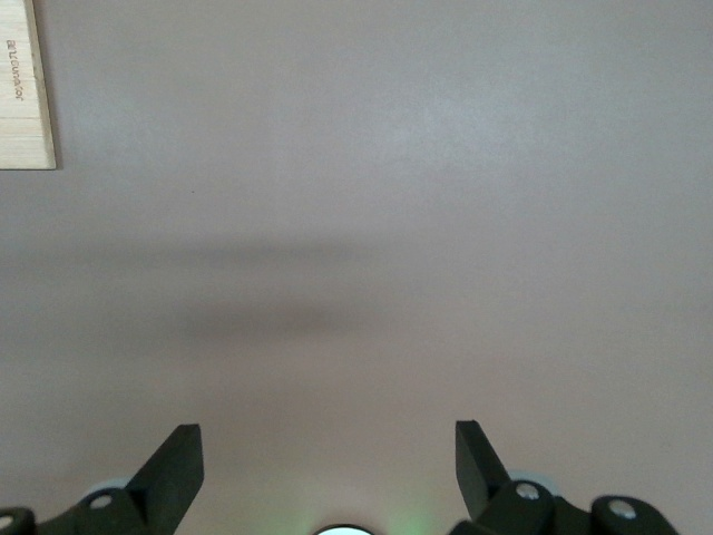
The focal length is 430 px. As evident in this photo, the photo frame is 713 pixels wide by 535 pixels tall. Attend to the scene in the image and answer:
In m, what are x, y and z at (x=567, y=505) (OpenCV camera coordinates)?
(0.052, 0.059, 0.107)

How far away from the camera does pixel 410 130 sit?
0.551 meters

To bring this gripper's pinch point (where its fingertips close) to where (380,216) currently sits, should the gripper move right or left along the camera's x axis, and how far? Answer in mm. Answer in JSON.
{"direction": "right", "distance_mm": 39}

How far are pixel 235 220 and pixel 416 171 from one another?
0.822ft

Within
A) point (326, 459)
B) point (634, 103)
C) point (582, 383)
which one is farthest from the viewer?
point (326, 459)

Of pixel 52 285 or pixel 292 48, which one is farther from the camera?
pixel 52 285

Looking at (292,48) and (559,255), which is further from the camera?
(559,255)

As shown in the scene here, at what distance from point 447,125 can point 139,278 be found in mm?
470

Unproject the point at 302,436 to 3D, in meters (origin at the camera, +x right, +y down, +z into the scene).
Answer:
(-0.086, 0.253, 0.651)

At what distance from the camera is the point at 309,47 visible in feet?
1.754

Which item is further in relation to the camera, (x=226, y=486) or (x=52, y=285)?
(x=226, y=486)

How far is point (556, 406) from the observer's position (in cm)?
62.2

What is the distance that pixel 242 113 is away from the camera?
555mm

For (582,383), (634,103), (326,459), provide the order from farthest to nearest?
(326,459) → (582,383) → (634,103)

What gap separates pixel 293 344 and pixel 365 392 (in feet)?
0.417

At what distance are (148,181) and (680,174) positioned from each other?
0.696m

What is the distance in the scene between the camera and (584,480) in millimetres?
645

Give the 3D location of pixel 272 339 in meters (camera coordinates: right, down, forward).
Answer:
(-0.125, 0.101, 0.620)

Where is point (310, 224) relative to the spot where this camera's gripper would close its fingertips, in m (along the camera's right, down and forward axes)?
(-0.055, -0.120, 0.418)

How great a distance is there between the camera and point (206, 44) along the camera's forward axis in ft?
1.768

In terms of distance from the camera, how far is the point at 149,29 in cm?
53.8

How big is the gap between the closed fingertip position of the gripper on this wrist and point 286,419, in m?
0.519

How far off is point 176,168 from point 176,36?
0.538ft

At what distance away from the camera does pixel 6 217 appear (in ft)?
1.962

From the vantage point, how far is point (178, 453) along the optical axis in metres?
0.131

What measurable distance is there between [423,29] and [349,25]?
9.2 cm

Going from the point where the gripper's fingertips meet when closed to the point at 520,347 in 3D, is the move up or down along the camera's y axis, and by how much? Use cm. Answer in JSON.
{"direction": "down", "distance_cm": 5.0}
